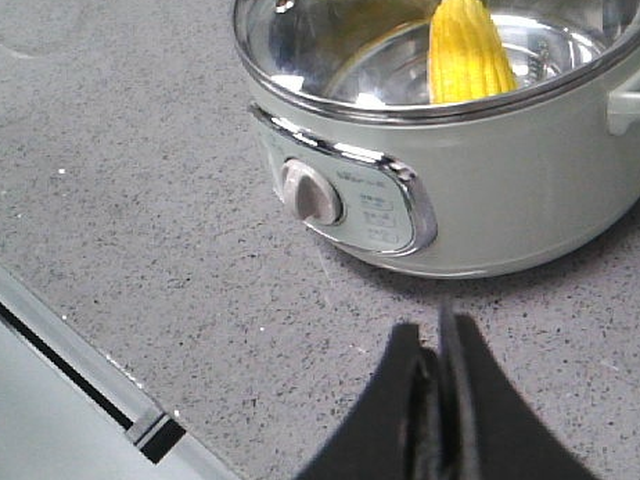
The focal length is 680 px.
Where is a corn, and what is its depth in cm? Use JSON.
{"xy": [471, 70], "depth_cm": 38.4}
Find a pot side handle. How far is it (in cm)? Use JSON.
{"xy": [630, 106], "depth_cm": 30.6}
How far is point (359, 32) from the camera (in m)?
0.458
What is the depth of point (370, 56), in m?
0.468
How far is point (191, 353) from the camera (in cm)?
39.7
